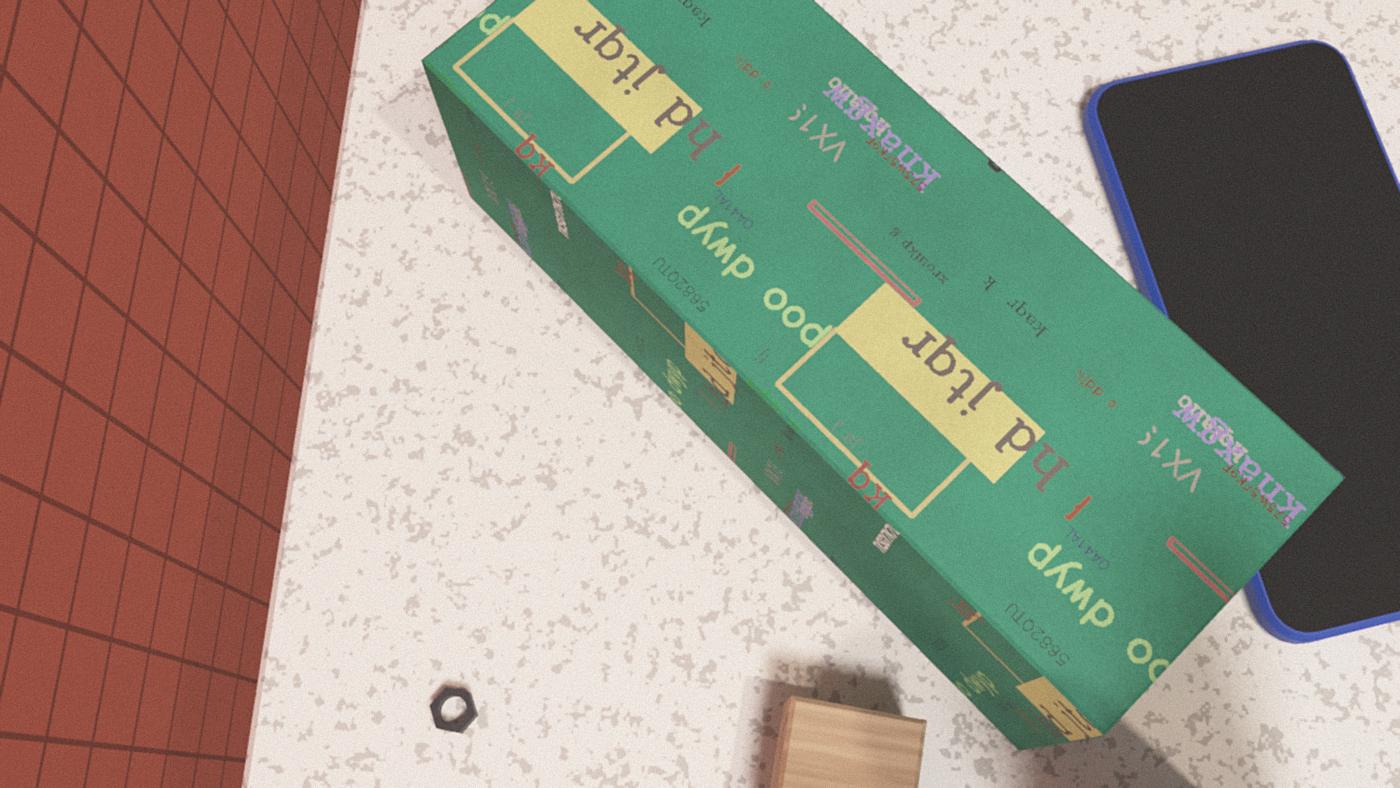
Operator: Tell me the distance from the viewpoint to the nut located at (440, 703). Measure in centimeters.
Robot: 32.6
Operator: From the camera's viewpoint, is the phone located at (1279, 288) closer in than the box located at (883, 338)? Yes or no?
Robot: no
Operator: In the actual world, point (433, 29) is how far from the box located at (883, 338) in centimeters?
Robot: 17.3
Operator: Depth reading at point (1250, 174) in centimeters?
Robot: 36.2
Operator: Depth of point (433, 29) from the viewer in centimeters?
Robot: 38.1
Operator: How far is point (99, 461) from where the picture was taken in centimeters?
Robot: 53.9
